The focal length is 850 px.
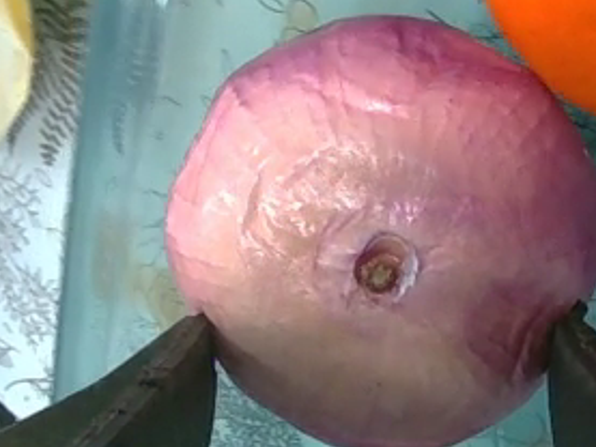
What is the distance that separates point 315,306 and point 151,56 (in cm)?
16.4

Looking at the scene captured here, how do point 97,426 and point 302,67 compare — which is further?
point 302,67

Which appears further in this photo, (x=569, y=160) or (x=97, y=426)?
(x=569, y=160)

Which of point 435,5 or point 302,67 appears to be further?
point 435,5

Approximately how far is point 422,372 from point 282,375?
0.023 m

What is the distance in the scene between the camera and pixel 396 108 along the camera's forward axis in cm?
13.0

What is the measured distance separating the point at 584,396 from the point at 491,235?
0.027 metres

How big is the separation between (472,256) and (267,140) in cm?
3.6

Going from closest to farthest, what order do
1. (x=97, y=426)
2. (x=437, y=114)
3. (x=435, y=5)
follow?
(x=97, y=426) < (x=437, y=114) < (x=435, y=5)

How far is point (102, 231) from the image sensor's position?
1.033 ft

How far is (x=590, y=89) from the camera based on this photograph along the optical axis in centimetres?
12.4

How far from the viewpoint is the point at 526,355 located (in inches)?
5.29

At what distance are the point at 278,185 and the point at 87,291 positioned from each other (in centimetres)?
21.7

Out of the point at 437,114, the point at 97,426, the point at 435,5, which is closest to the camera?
the point at 97,426

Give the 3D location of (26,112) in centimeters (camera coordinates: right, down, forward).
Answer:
(-9.9, -4.1, 32.4)

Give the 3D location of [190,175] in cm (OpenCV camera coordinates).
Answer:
(-1.7, -0.8, 14.3)

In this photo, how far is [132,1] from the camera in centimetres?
27.1

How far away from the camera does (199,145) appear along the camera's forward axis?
0.143 meters

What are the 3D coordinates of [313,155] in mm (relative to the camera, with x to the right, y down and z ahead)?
(3, -10, 130)

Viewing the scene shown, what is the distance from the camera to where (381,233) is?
12.6 cm

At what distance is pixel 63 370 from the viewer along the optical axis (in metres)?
0.359

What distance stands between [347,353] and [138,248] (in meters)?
0.184

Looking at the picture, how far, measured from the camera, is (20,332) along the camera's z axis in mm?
373
